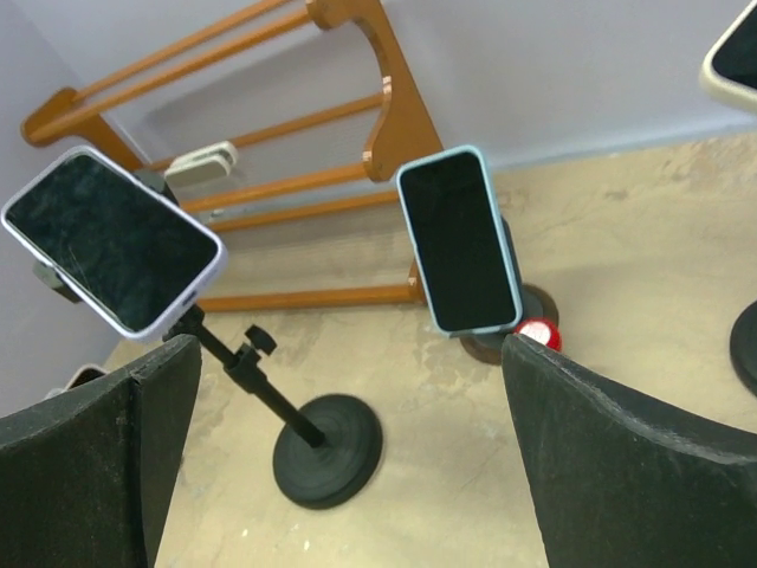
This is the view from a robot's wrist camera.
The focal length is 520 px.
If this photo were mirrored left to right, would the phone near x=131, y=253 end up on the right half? Yes
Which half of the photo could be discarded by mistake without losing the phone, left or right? Right
